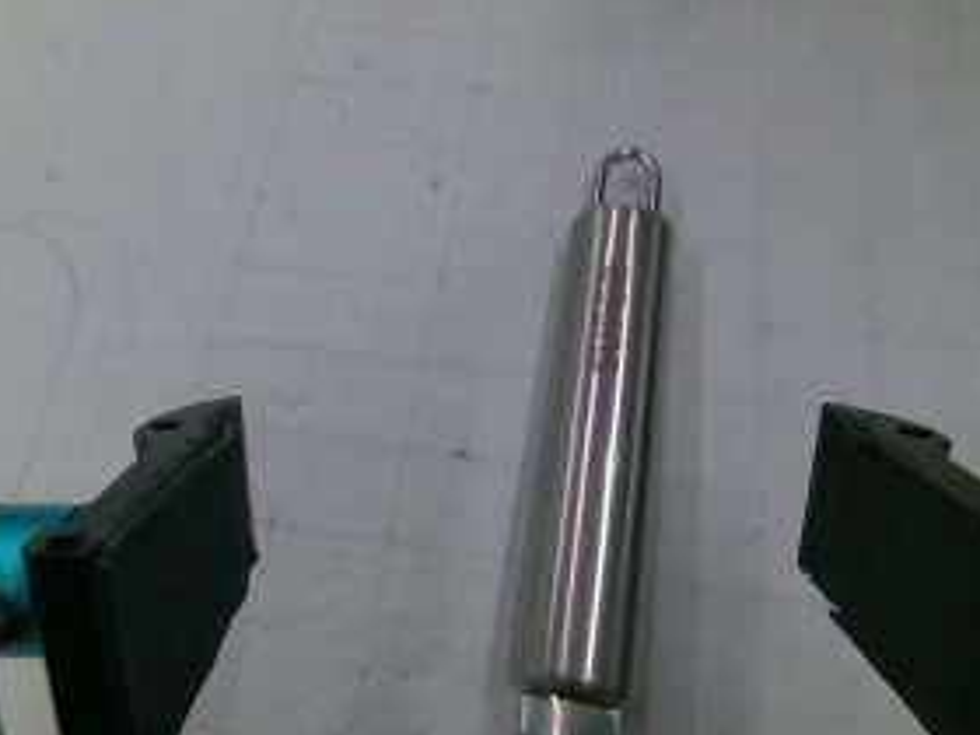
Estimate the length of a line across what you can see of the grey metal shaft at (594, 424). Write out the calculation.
Real size ≈ 2.0 cm
Endpoints: (545, 420), (649, 430)
Size in the image = √((649 − 545)² + (430 − 420)²) = 104 px
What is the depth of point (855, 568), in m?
0.09
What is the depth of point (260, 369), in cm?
16.7
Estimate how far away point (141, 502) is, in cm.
7.4
